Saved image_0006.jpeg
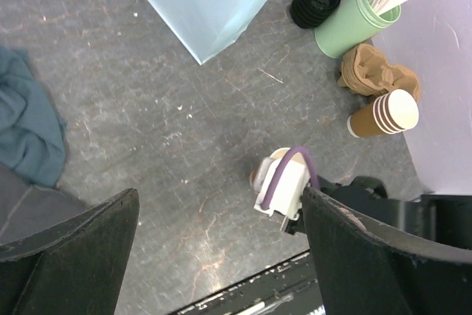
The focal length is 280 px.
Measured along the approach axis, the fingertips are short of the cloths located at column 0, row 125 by 20 centimeters.
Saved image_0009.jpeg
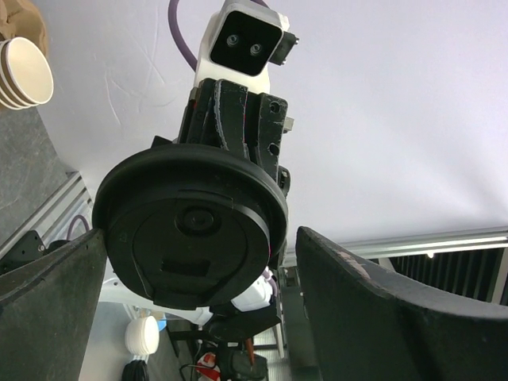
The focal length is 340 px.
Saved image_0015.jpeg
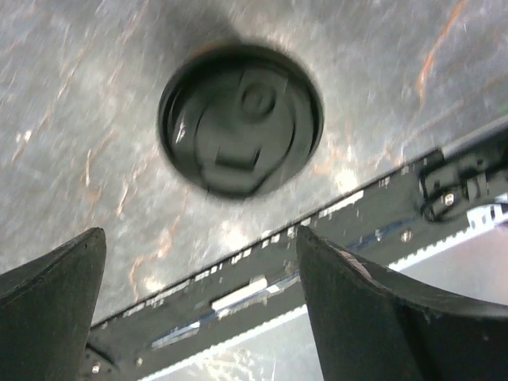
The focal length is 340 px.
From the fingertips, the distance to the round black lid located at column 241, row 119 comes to 6 centimeters.
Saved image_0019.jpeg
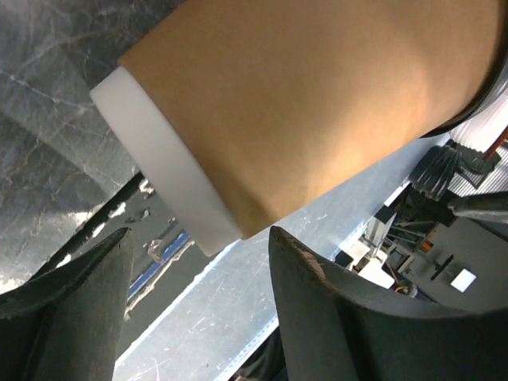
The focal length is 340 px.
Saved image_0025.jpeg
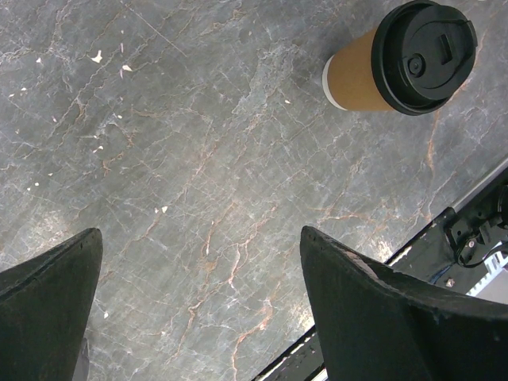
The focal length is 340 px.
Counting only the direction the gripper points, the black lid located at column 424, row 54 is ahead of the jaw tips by 17 centimeters.
